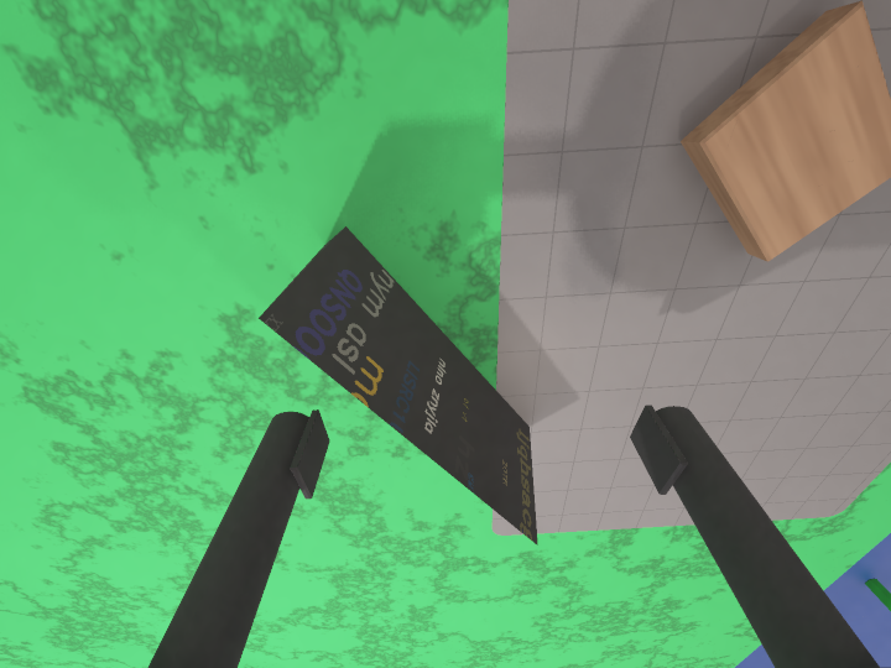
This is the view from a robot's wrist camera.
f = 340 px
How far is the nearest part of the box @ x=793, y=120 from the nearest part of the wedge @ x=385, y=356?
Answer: 9.7 centimetres
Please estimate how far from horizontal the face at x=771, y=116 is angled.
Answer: 0 deg
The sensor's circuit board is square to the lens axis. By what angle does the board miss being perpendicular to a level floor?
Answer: 58 deg
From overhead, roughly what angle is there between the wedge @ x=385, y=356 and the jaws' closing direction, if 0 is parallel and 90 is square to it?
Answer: 53 deg
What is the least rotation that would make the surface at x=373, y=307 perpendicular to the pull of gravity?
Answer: 79 deg
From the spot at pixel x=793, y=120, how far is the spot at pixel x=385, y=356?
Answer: 13.0 centimetres
